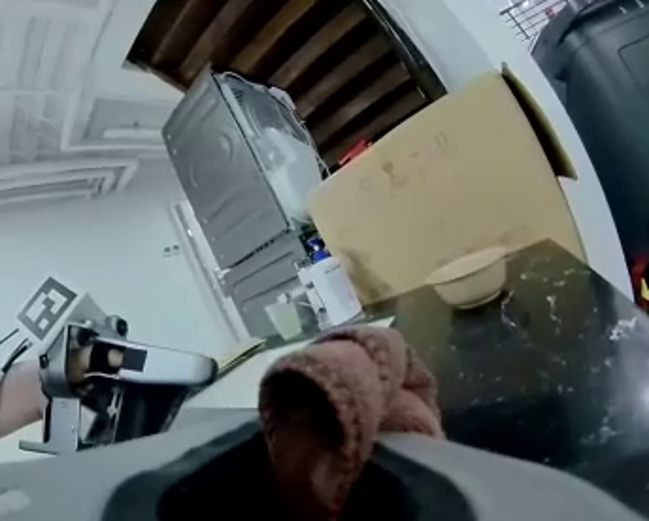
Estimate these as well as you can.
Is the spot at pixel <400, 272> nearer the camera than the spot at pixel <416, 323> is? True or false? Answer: False
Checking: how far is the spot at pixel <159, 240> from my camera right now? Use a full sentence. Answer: The depth of the spot at pixel <159, 240> is 258.3 centimeters.
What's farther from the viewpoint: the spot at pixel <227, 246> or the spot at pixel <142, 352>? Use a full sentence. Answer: Comparing the spot at pixel <227, 246> with the spot at pixel <142, 352>, the object at greater depth is the spot at pixel <227, 246>.
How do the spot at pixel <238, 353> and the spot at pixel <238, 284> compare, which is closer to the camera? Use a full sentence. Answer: Out of the spot at pixel <238, 353> and the spot at pixel <238, 284>, closest to the camera is the spot at pixel <238, 353>.
